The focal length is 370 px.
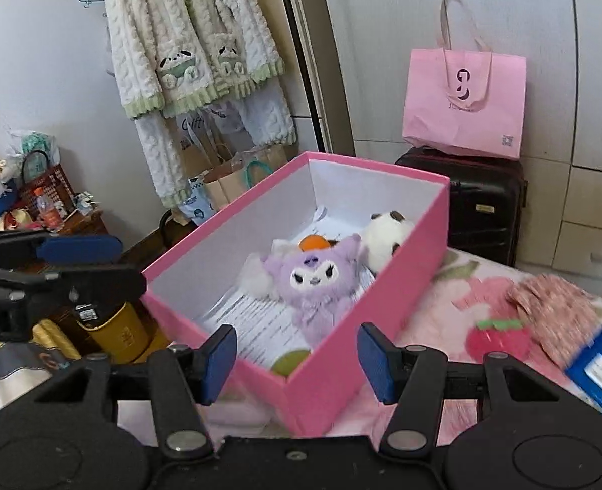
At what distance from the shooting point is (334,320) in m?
0.357

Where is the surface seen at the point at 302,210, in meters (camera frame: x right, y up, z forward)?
(0.002, 0.048, 0.518)

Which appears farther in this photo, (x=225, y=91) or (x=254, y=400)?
(x=225, y=91)

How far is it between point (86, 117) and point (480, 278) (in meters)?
1.608

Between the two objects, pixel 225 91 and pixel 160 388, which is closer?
pixel 160 388

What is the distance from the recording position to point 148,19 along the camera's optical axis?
0.885 metres

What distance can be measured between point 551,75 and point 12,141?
6.025ft

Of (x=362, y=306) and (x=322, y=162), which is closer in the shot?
(x=362, y=306)

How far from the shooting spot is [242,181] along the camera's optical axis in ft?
4.263

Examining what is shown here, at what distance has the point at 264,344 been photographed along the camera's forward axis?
0.386m

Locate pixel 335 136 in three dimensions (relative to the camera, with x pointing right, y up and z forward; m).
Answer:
(0.130, 0.407, 1.365)

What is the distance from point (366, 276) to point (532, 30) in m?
0.807

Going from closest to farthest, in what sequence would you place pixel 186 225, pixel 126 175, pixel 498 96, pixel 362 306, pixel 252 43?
pixel 362 306 → pixel 498 96 → pixel 252 43 → pixel 126 175 → pixel 186 225

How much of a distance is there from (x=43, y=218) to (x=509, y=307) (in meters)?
1.388

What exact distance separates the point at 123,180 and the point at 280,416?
1616 mm

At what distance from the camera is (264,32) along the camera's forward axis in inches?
43.21

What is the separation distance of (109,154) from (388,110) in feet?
3.992

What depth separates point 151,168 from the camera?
3.752 ft

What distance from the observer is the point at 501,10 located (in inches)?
27.39

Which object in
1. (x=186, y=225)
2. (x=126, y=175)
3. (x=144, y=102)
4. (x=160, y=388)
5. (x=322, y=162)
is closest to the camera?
(x=160, y=388)

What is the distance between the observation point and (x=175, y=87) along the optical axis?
1.018m

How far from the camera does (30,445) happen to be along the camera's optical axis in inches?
1.74

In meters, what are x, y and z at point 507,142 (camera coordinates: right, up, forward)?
(0.485, 0.242, 0.759)
